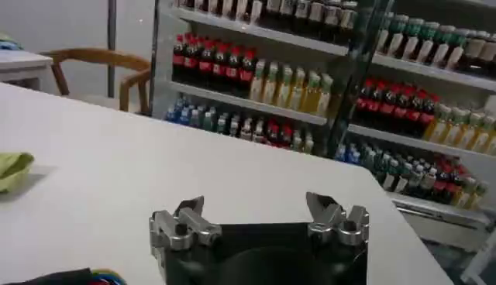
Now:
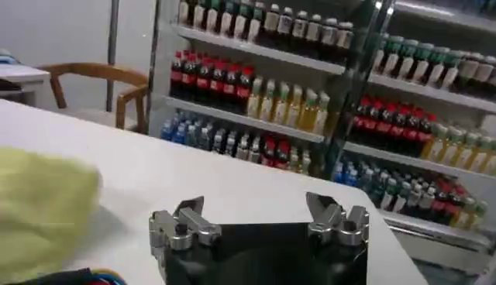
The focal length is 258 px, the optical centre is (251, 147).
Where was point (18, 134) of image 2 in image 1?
[31, 118]
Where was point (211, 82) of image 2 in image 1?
[214, 66]
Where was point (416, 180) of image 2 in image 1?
[418, 161]
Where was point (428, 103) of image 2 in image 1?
[431, 84]
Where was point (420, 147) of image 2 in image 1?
[423, 128]
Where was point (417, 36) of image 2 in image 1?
[422, 14]
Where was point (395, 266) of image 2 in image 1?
[398, 237]
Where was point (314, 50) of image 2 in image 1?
[317, 31]
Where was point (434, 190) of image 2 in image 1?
[436, 170]
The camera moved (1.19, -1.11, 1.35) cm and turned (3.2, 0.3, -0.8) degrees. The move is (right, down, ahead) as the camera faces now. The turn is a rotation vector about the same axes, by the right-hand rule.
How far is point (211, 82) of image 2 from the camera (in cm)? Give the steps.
In image 1: (214, 66)
Lens distortion: small
Without the rotation = (214, 66) rotated by (-3.2, -0.3, 0.8) degrees = (214, 81)
Parallax in x = 214 − 211 = 3 px, too small to triangulate
Estimated depth ≈ 133.0 cm
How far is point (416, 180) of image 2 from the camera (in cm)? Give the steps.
In image 1: (418, 161)
Lens distortion: small
Without the rotation = (418, 161) rotated by (-3.2, -0.3, 0.8) degrees = (417, 178)
Parallax in y = 178 − 180 = -2 px, too small to triangulate
Estimated depth ≈ 147.7 cm
